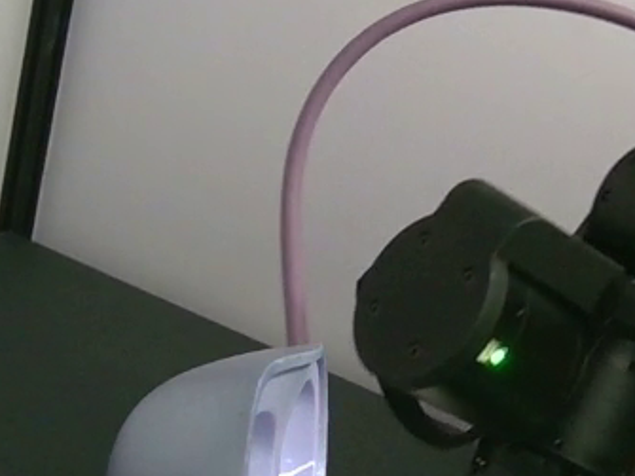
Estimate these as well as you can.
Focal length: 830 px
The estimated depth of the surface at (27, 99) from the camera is 90.1 centimeters.
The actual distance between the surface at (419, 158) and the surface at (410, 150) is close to 1.2 centimeters.
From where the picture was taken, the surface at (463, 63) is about 72.1 centimeters away.
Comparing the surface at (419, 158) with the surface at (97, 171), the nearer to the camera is the surface at (419, 158).
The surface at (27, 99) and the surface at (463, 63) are 46.7 centimeters apart.
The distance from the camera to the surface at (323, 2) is 76.3 centimeters.
